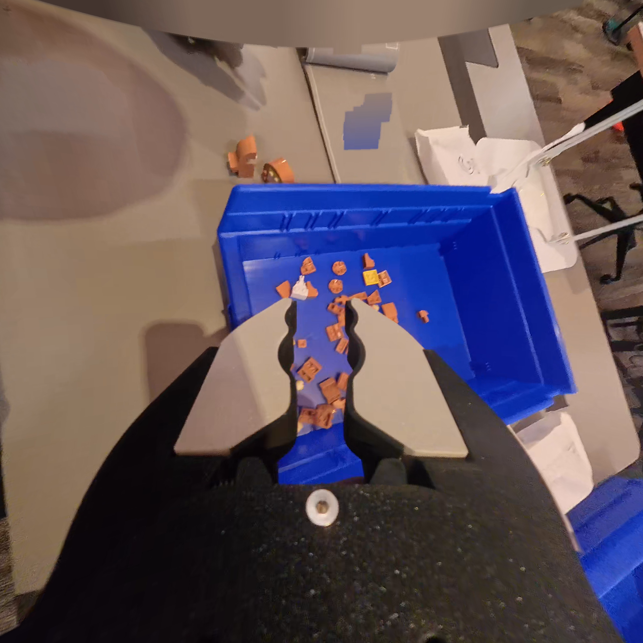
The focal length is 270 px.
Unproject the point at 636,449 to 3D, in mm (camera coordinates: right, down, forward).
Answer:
(505, 205, 433)

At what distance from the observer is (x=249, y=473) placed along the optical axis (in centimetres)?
5.8

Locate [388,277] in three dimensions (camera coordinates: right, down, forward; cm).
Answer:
(8.1, -5.3, 32.3)

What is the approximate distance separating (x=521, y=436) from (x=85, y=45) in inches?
25.08

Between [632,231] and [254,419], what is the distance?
8.783ft

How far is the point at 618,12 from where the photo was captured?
2.703 meters

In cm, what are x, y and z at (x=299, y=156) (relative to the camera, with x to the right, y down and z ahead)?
(-2.6, -19.5, 31.9)

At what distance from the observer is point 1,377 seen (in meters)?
0.204

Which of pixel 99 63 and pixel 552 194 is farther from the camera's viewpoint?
pixel 552 194

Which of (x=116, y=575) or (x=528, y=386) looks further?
(x=528, y=386)

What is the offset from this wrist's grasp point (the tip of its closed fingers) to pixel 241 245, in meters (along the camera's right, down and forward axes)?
(-0.073, -0.060, 0.103)

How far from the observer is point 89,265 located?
23.4 cm

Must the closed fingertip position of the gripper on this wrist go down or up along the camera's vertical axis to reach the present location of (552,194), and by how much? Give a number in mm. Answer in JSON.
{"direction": "up", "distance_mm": 207}

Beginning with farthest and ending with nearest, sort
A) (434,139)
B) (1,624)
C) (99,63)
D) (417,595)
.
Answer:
(434,139) → (99,63) → (1,624) → (417,595)

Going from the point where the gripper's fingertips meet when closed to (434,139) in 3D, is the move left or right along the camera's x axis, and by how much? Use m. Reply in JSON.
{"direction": "right", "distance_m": 0.155}

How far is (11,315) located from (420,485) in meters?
0.309

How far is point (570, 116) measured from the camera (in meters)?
2.086

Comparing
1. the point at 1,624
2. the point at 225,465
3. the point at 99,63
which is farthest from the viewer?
the point at 99,63

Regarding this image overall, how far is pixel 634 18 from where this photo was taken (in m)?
2.727

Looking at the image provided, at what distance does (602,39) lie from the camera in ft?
8.165

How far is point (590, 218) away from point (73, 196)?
2.852 metres

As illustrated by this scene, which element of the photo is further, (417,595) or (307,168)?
(307,168)

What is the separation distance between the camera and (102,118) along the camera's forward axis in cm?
25.6

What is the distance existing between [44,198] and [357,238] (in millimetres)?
284

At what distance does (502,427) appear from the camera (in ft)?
0.226

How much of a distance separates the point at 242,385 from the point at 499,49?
2.399 ft

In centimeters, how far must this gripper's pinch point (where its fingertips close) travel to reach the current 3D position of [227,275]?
11.4
